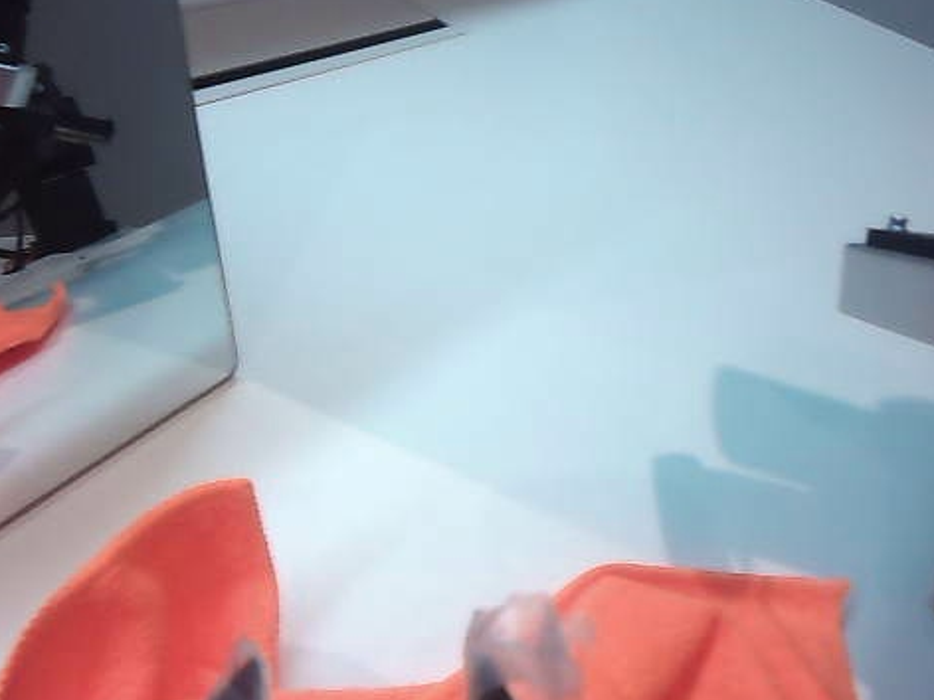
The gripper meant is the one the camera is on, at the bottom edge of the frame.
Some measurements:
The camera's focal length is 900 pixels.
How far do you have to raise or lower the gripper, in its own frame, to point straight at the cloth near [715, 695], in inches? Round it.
7 in down.
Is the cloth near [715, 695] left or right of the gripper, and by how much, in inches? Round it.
4 in right.
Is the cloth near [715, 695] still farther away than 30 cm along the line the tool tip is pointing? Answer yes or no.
No.
